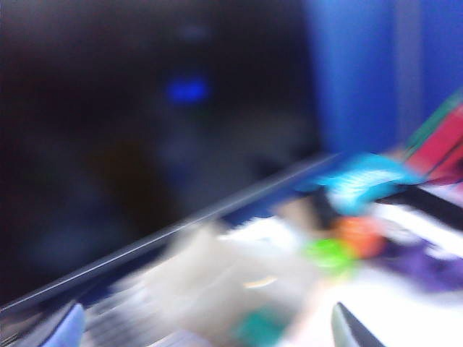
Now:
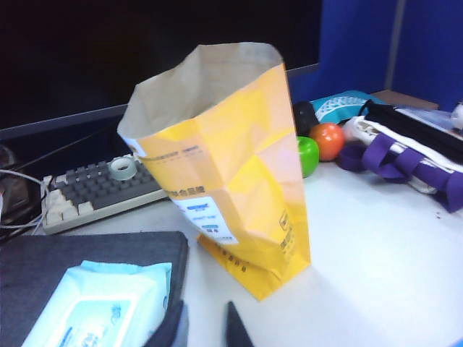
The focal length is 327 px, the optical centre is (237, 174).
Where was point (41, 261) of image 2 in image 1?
out of view
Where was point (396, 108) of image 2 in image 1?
[429, 186]
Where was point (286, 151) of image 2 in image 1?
out of view
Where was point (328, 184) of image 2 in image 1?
[366, 297]
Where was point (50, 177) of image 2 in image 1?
hidden
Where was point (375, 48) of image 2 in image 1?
[392, 106]
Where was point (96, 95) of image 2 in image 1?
[97, 249]
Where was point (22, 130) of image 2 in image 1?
[23, 304]
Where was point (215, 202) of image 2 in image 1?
out of view
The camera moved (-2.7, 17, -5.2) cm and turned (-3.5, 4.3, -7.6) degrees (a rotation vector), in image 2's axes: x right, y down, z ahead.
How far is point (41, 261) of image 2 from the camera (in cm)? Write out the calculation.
Same point in image 1: out of view, so can't triangulate
Depth ≈ 46.1 cm
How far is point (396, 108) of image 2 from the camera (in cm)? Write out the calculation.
Same point in image 1: (429, 186)
Lens distortion: small
Without the rotation = (429, 186) rotated by (3.5, -4.3, 7.6) degrees = (395, 189)
Parallax in y = 189 - 108 = 81 px
Pixels from centre = 189 - 174 = 15 px
Depth = (focal length · move down - pixels from centre · move ahead) / parallax = (327 · 17 - 15 · (-5.2)) / 81 = (5559 - (-78)) / 81 = 5637 / 81 = 69.6 cm
